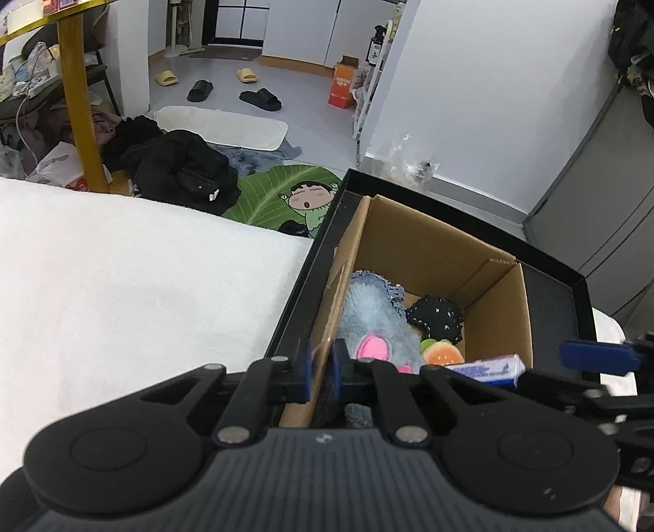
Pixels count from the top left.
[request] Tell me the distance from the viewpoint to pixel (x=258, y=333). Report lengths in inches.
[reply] 10 in
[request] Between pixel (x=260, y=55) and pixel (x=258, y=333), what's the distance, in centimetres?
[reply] 253 cm
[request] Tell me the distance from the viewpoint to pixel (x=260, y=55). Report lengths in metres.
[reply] 1.97 m
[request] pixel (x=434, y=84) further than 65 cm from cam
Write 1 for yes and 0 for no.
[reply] 1
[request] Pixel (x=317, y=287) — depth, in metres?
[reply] 0.29 m
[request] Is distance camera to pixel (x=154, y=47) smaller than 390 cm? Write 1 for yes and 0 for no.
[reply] 1
